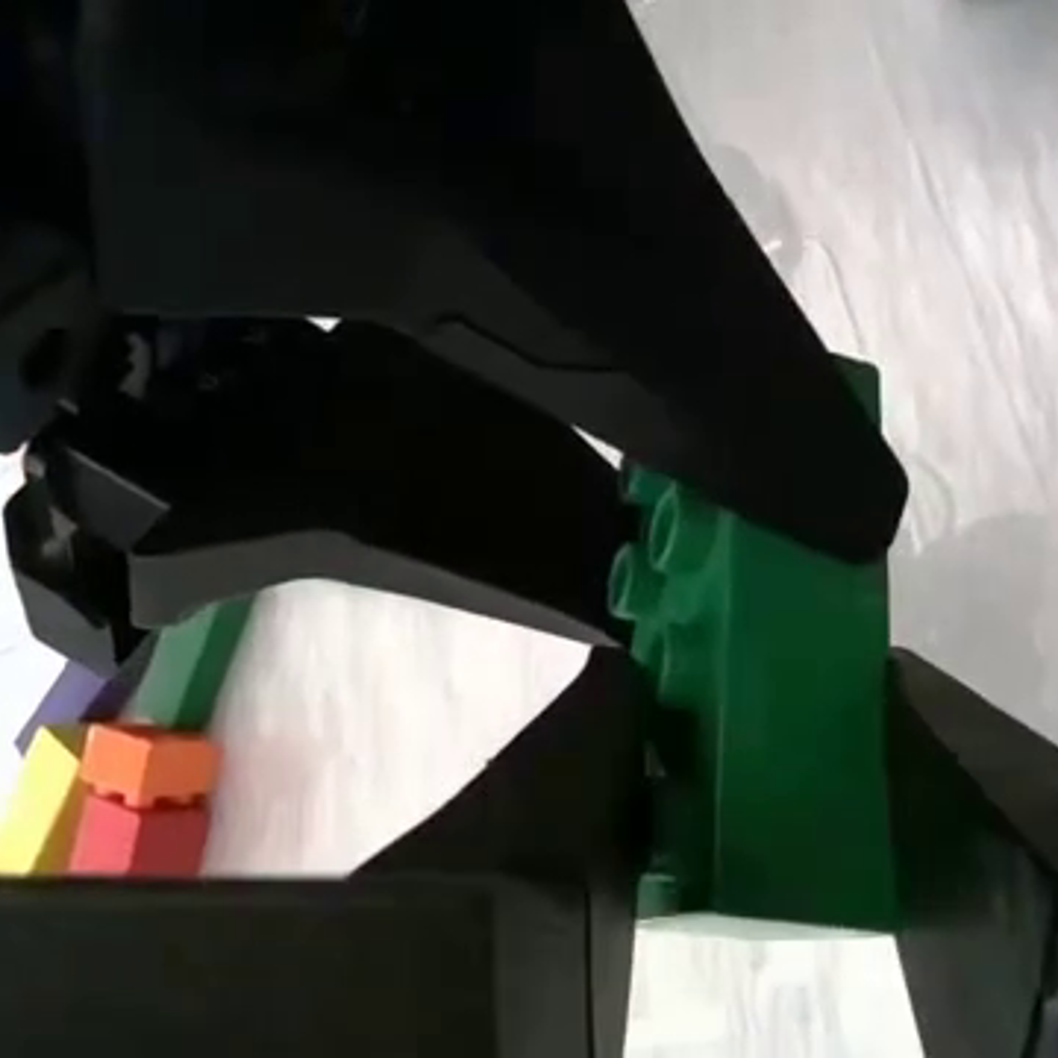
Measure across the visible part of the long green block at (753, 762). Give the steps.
Actual size ~ 3.9 cm
Endpoints: (745, 520), (759, 919)
Size in pixels = sqrt((759 - 745)**2 + (919 - 520)**2) = 399 px
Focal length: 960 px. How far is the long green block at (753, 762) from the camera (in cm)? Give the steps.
Distance = focal length * actual size / size in pixels = 960 * 3.9 / 399 = 9.4 cm
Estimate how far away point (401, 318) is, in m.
0.087
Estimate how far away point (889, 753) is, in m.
0.088
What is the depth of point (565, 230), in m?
0.081
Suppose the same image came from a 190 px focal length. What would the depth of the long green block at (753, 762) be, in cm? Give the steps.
Distance = focal length * actual size / size in pixels = 190 * 3.9 / 399 = 1.9 cm
